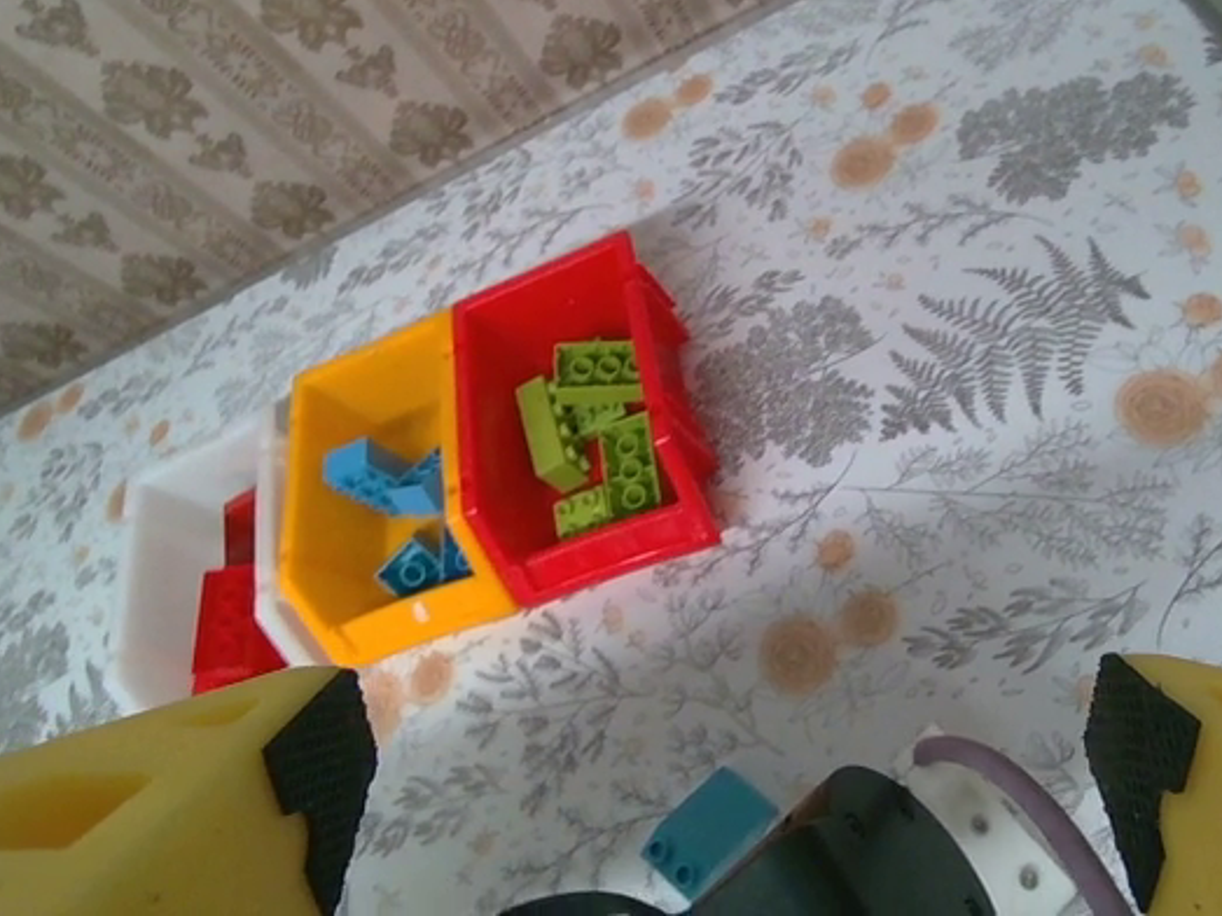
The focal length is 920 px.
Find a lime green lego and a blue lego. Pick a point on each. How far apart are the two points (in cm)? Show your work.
Lime green lego: pixel (561, 466), depth ≈ 52.1 cm
Blue lego: pixel (723, 821), depth ≈ 40.9 cm
Offset across the image ≈ 17.3 cm
Depth offset = 52.1 − 40.9 = 11.2 cm
Total distance = √(offset across the image² + depth offset²) = √(17.3² + 11.2²) = 20.6 cm
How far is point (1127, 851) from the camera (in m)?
0.087
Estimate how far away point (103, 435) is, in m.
0.753
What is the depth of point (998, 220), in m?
0.526
